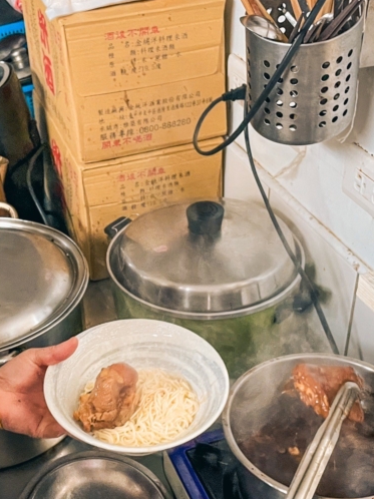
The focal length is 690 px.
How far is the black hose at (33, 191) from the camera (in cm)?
157.4
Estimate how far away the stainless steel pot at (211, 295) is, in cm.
113.5
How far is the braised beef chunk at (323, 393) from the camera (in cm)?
93.0
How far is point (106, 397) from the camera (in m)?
0.95
